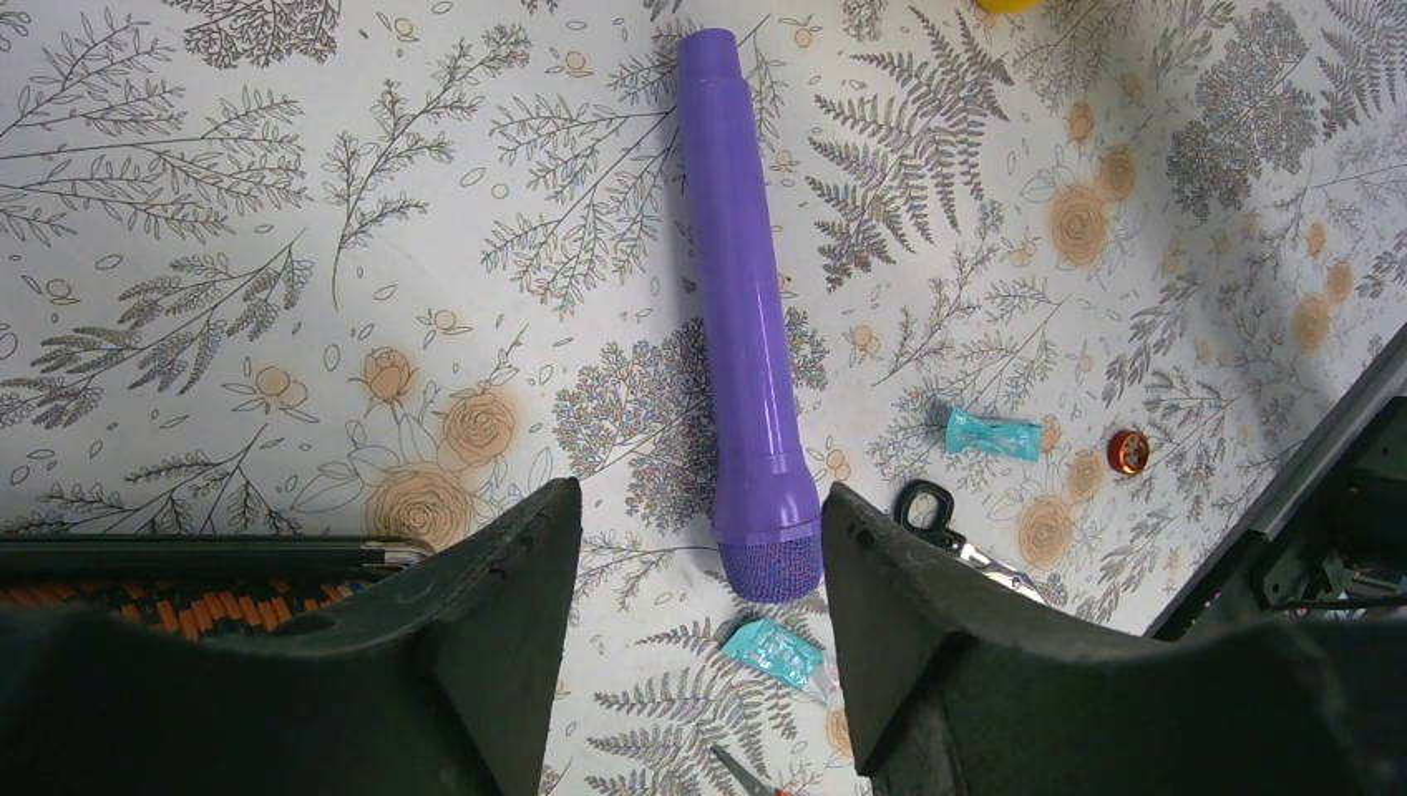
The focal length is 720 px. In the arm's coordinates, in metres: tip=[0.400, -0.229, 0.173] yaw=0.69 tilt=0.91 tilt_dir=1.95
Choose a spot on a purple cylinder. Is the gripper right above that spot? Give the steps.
Purple cylinder: at (764, 501)
Spot straight below the gripper: (560, 442)
Gap right in the picture ≈ 0.074 m
Gap up in the picture ≈ -0.022 m
Picture right, in the arm's axes = (cos(yaw), sin(yaw)) = (cos(0.69), sin(0.69)) = (0.771, 0.637)
Picture up, in the arm's axes = (-sin(yaw), cos(yaw)) = (-0.637, 0.771)
Move = gap right × picture right + gap up × picture up = 0.074 × (0.771, 0.637) + (-0.022) × (-0.637, 0.771) = (0.071, 0.030) m
Goal = tip + move = (0.400, -0.229) + (0.071, 0.030) = (0.471, -0.199) m
Length of the move = √(0.071² + 0.030²) = 0.077 m
Lined up (within 0.02 m)? 0.077 ≥ 0.02, so no
